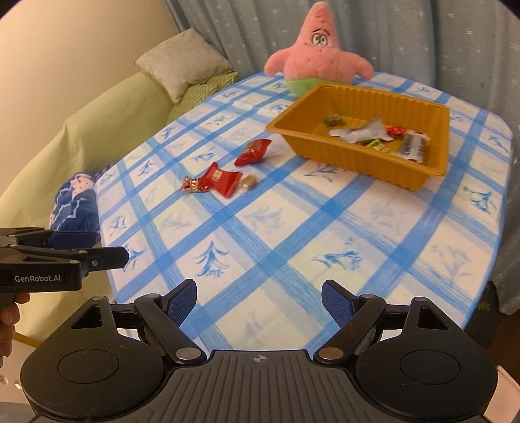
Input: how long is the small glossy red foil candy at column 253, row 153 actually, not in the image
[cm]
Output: 6.0 cm
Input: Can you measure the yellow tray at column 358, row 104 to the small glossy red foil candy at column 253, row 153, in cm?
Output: 23.9 cm
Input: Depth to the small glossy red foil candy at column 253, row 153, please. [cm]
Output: 39.6 cm
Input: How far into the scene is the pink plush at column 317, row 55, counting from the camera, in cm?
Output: 41.5 cm
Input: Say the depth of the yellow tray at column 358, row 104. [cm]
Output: 41.4 cm
